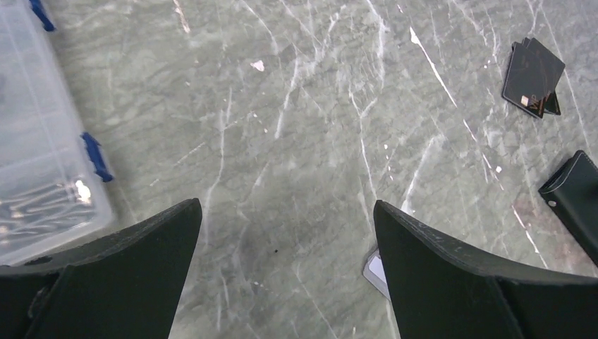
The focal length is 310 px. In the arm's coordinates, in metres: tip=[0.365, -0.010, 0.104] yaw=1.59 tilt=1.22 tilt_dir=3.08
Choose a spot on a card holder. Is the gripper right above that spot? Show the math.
Card holder: pixel (570, 190)
Spot straight below the gripper: (263, 230)
Gap right in the picture ≈ 0.303 m
Gap up in the picture ≈ 0.050 m
Picture right, in the arm's axes = (cos(yaw), sin(yaw)) = (cos(1.59), sin(1.59)) = (-0.019, 1.000)
Picture up, in the arm's axes = (-sin(yaw), cos(yaw)) = (-1.000, -0.019)
Move = gap right * picture right + gap up * picture up = 0.303 * (-0.019, 1.000) + 0.050 * (-1.000, -0.019) = (-0.056, 0.302) m
New position = tip + move = (0.365, -0.010) + (-0.056, 0.302) = (0.309, 0.292) m
Length of the move = sqrt((-0.056)^2 + 0.302^2) = 0.307 m
Lined up (within 0.02 m)? 0.307 >= 0.02, so no
